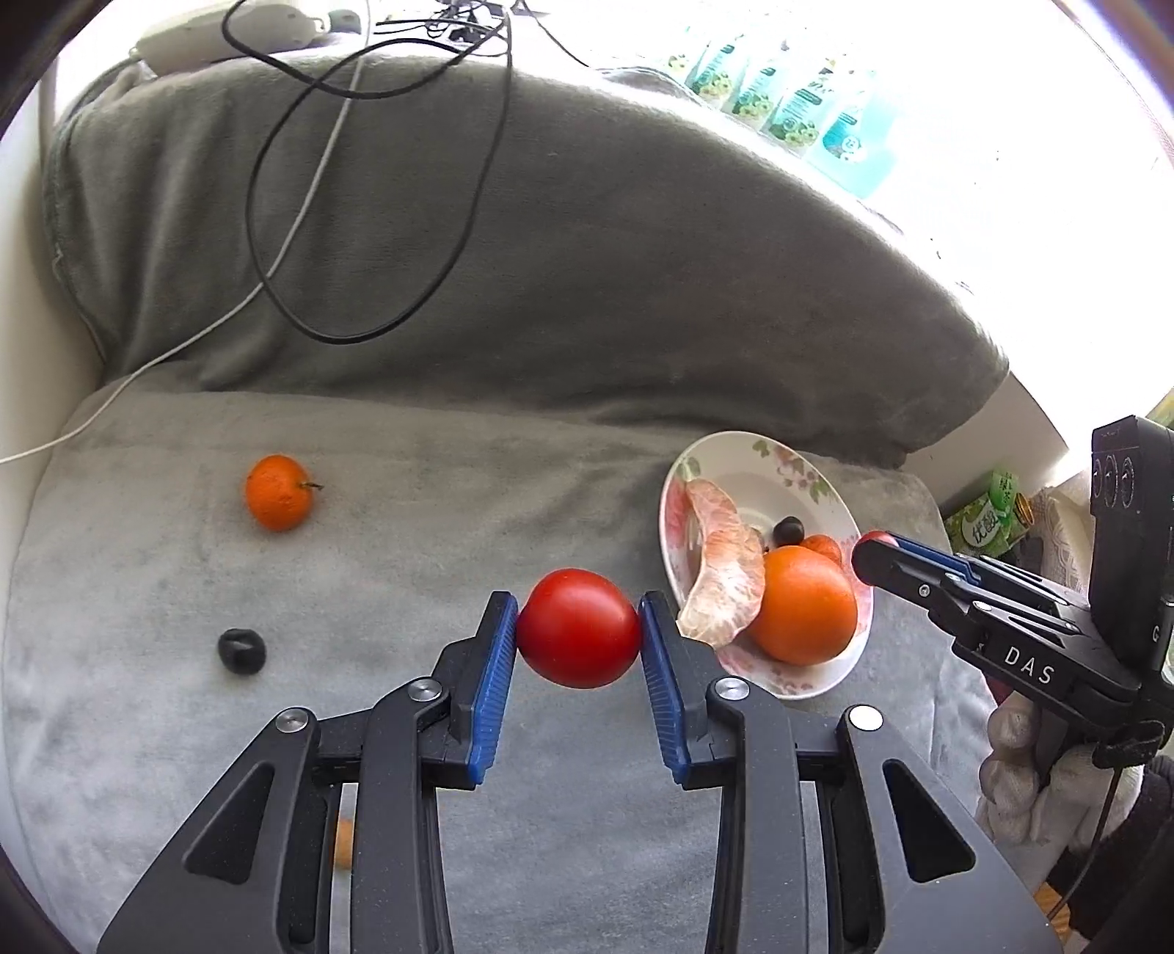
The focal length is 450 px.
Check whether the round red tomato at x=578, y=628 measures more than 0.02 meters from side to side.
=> yes
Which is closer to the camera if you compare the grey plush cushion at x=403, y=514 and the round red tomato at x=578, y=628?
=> the round red tomato
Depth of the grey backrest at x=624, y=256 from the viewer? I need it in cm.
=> 21.9 centimeters
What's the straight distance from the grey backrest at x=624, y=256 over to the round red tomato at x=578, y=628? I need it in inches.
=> 7.8 inches
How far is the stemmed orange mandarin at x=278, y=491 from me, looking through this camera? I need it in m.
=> 0.177 meters
